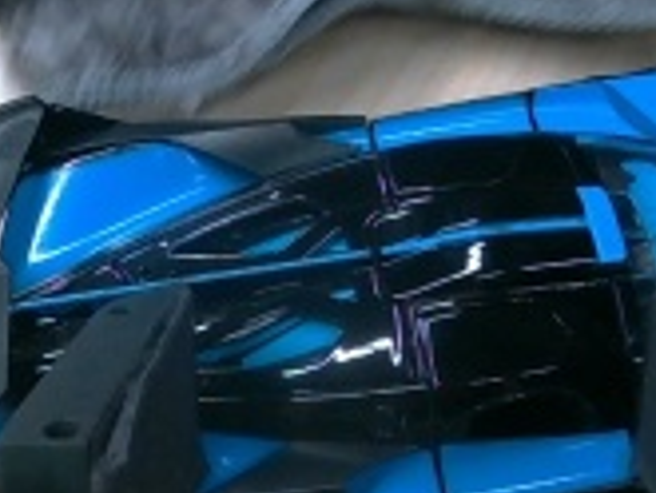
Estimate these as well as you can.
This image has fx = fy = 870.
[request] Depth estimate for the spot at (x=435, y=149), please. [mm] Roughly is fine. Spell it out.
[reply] one hundred seventeen millimetres
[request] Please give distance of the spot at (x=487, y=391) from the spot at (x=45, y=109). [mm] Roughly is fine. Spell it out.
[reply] sixty-nine millimetres
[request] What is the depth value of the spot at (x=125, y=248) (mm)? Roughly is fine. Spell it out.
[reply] one hundred four millimetres
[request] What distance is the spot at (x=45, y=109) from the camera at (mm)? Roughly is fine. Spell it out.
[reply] one hundred fifteen millimetres
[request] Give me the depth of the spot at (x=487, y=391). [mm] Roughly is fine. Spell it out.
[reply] one hundred fifteen millimetres
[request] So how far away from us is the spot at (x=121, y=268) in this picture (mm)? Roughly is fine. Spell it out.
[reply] one hundred three millimetres
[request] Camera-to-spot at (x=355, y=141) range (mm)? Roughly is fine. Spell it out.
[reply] one hundred sixteen millimetres
